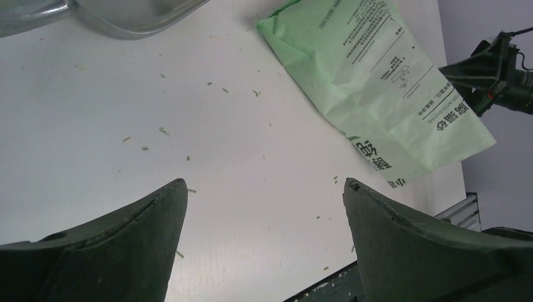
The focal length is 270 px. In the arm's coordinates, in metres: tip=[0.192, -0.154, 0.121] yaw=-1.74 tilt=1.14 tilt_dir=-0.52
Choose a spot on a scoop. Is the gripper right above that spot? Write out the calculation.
Scoop: pixel (128, 19)
Spot straight below the gripper: (185, 186)
Error right in the picture ≈ -0.057 m
Error up in the picture ≈ 0.141 m
Picture right, in the arm's axes = (cos(yaw), sin(yaw)) = (cos(-1.74), sin(-1.74)) = (-0.168, -0.986)
Picture up, in the arm's axes = (-sin(yaw), cos(yaw)) = (0.986, -0.168)
Move = error right * picture right + error up * picture up = -0.057 * (-0.168, -0.986) + 0.141 * (0.986, -0.168) = (0.149, 0.033) m
Goal = tip + move = (0.192, -0.154) + (0.149, 0.033) = (0.341, -0.121) m
Length of the move = sqrt(0.149^2 + 0.033^2) = 0.153 m
Lined up (within 0.02 m)? 0.153 >= 0.02, so no
